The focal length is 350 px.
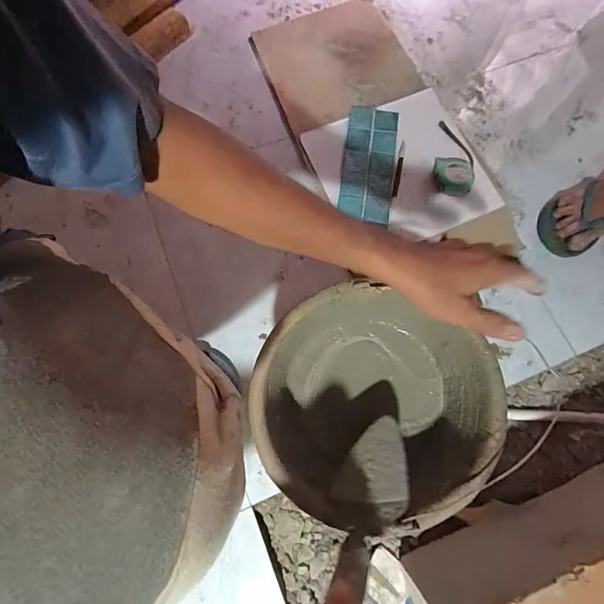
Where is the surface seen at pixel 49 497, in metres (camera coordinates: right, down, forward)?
(-0.096, 0.074, 0.131)

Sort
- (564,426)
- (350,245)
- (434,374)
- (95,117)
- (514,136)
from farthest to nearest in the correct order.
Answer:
(514,136), (564,426), (434,374), (350,245), (95,117)

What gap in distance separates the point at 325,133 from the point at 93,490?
72.1 centimetres

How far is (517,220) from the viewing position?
68.0cm

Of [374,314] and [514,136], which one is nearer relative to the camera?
[374,314]

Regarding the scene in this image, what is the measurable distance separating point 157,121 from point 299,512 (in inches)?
22.33

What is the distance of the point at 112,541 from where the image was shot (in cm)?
13.5

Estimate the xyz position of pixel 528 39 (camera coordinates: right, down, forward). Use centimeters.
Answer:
(53.0, -61.3, 81.1)

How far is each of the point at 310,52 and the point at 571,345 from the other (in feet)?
2.644

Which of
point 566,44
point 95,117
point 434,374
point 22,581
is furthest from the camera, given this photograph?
point 566,44

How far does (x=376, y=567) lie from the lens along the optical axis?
52.5cm

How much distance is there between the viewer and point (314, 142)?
0.727 metres

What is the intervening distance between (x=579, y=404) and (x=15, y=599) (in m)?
0.786

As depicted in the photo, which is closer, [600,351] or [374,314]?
[374,314]

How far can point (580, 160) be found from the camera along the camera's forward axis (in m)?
0.725

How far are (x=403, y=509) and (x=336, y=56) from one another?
0.879m

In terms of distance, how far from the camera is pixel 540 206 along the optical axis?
68.7cm

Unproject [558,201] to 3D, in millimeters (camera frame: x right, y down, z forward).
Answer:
(496, -195, 672)

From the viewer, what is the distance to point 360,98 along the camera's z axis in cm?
71.4

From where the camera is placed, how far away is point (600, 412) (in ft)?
2.021

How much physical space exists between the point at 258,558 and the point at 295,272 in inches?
18.05

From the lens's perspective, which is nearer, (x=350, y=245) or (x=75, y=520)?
(x=75, y=520)

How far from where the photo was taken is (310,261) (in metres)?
0.628
